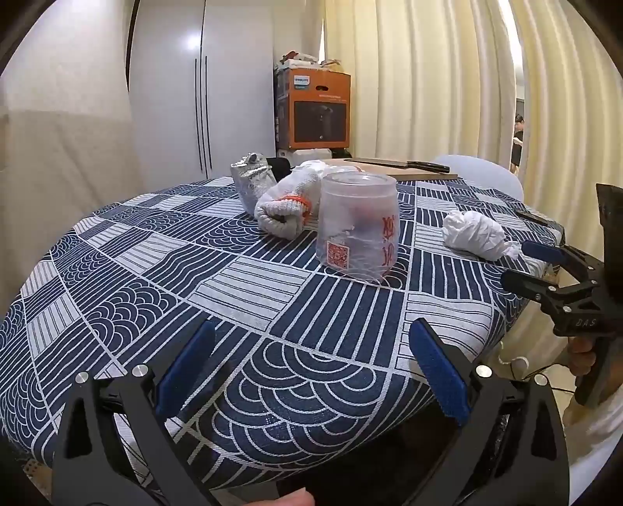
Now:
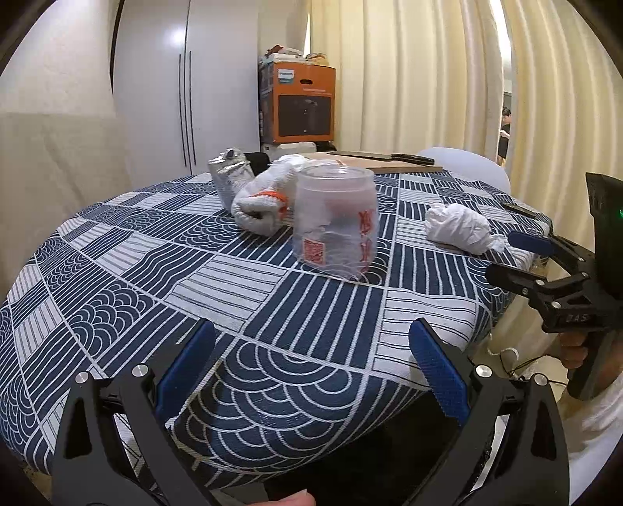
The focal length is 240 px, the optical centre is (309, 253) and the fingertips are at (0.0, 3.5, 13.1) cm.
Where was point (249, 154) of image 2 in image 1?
[269, 159]
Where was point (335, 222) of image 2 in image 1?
[358, 228]
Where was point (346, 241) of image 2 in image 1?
[367, 246]
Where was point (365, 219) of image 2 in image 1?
[388, 224]
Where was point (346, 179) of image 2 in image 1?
[369, 186]
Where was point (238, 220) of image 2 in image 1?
[261, 224]
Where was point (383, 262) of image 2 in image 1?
[403, 267]
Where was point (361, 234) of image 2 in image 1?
[384, 239]
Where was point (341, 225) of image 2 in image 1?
[363, 231]
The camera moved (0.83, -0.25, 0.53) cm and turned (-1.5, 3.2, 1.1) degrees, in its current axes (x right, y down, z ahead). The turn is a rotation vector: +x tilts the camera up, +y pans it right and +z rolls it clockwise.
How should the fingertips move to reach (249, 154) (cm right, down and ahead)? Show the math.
Same point in image 1: (269, 159)
Lens distortion: small
With the camera's turn undone = (269, 159) rotated by (1.5, -3.2, -1.1) degrees = (253, 152)
Parallax in x = 253 - 249 = 4 px, too small to triangulate
Depth by eye ≈ 31.1 cm
Right of the camera ≈ -8.6 cm
Down from the camera ≈ -14.0 cm
From the fingertips = (right, down, depth) - fingertips = (-8.6, -14.0, 31.1) - (0.0, 3.5, 13.1) = (-8.6, -17.5, 18.0) cm
Between the fingers? no
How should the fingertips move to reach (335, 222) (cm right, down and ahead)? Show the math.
Same point in image 1: (358, 228)
Lens distortion: small
With the camera's turn undone = (358, 228) rotated by (1.5, -3.2, -1.1) degrees = (344, 221)
Parallax in x = 344 - 335 = 9 px, too small to triangulate
Depth by eye ≈ 16.0 cm
Right of the camera = (x - centre x) × depth / focal length = (335 - 309) × 16.0 / 240 = 1.7 cm
Down from the camera = (y - centre y) × depth / focal length = (222 - 253) × 16.0 / 240 = -2.1 cm
From the fingertips = (right, down, depth) - fingertips = (1.7, -2.1, 16.0) - (0.0, 3.5, 13.1) = (1.7, -5.6, 2.9) cm
Between the fingers? no
